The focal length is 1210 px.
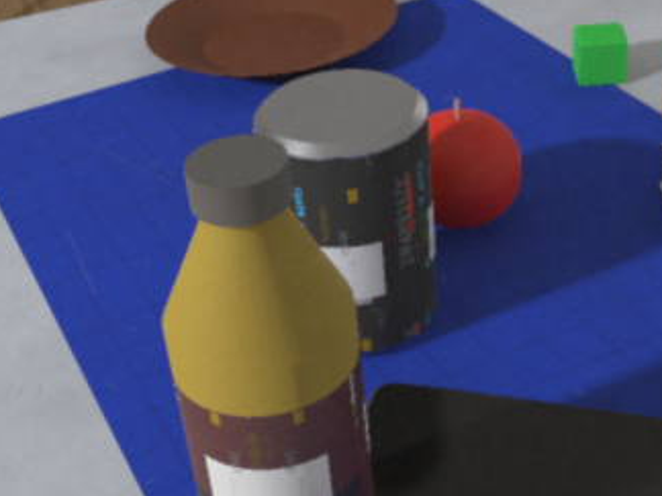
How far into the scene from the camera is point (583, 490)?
1.497 feet

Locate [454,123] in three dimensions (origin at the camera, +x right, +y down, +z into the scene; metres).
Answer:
(0.061, -0.061, 0.597)

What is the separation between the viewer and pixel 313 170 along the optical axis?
0.488 m

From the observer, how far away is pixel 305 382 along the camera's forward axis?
0.359 meters

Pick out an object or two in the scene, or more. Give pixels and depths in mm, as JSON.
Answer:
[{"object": "plate", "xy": [270, 23], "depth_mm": 848}, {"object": "bottle", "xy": [272, 399], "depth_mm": 359}, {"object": "can", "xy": [364, 192], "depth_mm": 493}, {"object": "block", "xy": [599, 54], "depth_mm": 725}]

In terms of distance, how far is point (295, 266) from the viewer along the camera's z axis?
353 millimetres

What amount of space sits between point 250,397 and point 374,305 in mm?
174

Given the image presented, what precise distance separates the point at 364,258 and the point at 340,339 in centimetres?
15.0

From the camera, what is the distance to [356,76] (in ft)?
1.744

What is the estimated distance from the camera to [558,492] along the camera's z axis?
45.6cm

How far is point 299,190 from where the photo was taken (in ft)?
1.631

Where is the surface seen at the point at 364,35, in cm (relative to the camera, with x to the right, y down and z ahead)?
(2.2, -13.9, 79.7)

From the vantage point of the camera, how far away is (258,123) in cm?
50.8
